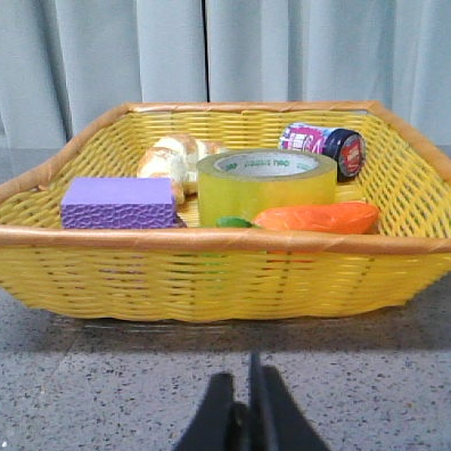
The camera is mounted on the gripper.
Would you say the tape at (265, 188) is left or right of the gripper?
right
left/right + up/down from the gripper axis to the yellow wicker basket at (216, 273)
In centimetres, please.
left: 1.3 centimetres, down: 3.4 centimetres
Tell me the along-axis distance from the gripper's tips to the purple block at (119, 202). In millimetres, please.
200 millimetres
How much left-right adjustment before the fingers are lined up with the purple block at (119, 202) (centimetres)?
left: 6.8 centimetres
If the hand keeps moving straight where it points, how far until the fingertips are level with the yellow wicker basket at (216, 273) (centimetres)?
16.1 centimetres
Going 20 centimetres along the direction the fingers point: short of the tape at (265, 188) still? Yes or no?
yes
